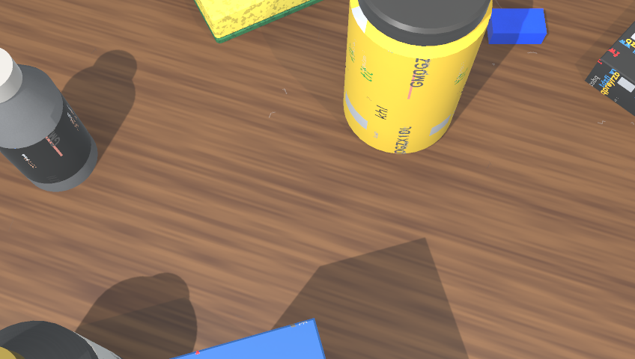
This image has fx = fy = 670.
[request] Determine whether the surface at (135, 45) or the surface at (183, 298) is closer to the camera.
[reply] the surface at (183, 298)
[request] How far from the camera would you say the block at pixel (517, 26) is? (Unit: millimeters)
[reply] 501mm
[request] How far is the surface at (498, 34) from me, looking through this camera? (Unit: millimeters)
[reply] 499mm
[request] What's the depth to the surface at (420, 105)? (Unit: millimeters)
[reply] 407mm
[request] Range to the surface at (167, 51)? (Unit: millimeters)
[reply] 510mm
[request] If you stretched a string from the surface at (135, 45) straight to the block at pixel (517, 26), how long would it be? (Unit: millimeters)
[reply] 289mm
[request] How far away from the viewer does the surface at (123, 259) sit? (Unit: millimeters)
[reply] 447mm
[request] camera to the surface at (580, 348) distance pls
(Unit: millimeters)
[reply] 422mm
